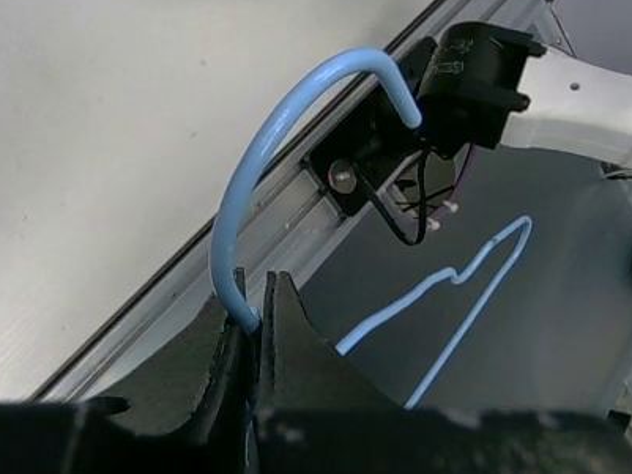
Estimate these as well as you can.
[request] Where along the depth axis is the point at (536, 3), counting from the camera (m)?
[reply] 0.714 metres
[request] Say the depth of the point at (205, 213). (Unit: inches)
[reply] 18.6 inches
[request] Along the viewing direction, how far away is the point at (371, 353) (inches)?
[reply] 22.1 inches
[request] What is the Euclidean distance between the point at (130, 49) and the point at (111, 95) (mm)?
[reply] 38 millimetres
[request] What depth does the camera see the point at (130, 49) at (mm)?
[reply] 441 millimetres
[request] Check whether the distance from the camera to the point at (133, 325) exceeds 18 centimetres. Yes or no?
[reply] Yes
